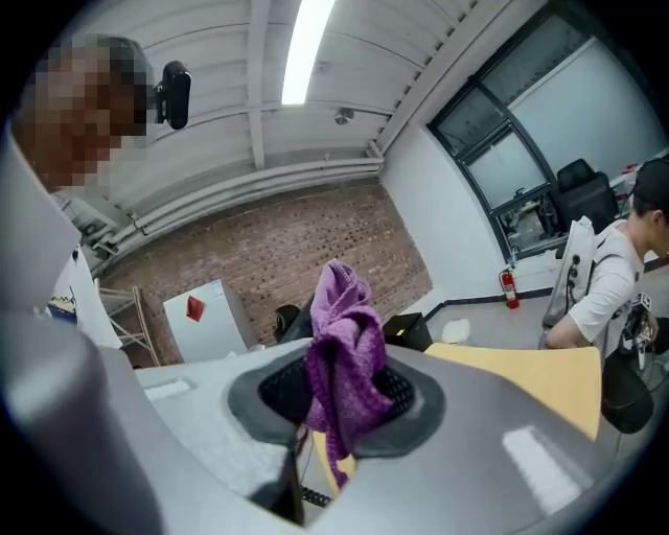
Q: If I'm looking through this camera, how far away is pixel (415, 280)?
A: 2.33 metres
Q: Tell me the distance between pixel (231, 326) and pixel (223, 162).
A: 1.80 metres
Q: Between pixel (223, 162) and pixel (349, 209), how much farther out is the latter?
A: 0.84 metres
